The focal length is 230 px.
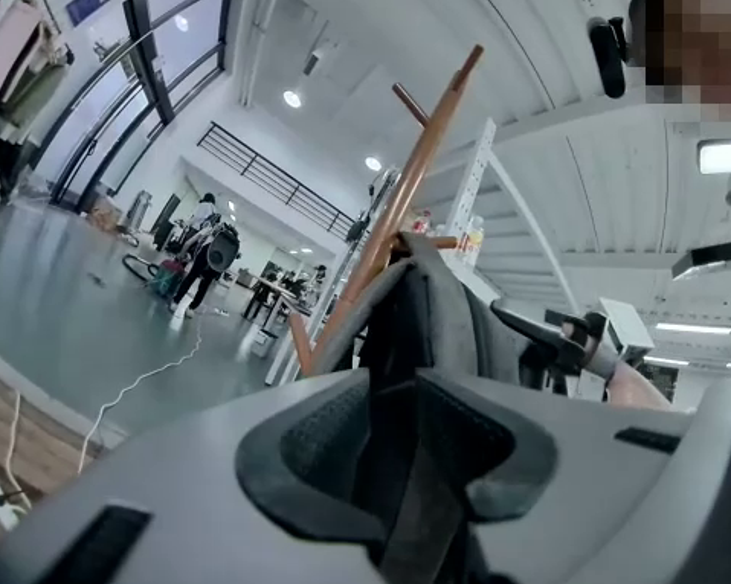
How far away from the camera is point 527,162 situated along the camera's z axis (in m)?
1.449

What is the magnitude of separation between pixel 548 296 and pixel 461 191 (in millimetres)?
1382

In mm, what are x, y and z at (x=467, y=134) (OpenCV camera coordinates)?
(822, -1292, 1517)

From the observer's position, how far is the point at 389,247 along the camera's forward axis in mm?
240

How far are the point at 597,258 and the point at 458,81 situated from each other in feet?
10.020

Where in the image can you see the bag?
(443, 319)

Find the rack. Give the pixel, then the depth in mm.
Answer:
(411, 179), 263 mm

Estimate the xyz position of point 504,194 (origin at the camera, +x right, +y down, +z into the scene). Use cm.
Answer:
(52.8, -36.8, 73.4)

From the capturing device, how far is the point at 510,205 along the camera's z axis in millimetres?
768

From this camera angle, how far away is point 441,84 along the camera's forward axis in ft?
3.897

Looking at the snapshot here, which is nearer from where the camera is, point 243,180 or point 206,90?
point 206,90

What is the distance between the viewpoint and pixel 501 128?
4.187 feet

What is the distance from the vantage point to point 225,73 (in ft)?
11.276

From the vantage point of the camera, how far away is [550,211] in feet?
5.931

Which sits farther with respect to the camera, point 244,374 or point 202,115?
point 202,115

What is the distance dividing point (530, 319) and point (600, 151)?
6.564 ft

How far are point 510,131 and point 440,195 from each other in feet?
3.292

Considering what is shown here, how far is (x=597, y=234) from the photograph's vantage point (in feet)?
5.586

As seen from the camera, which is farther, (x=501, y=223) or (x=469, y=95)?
(x=469, y=95)
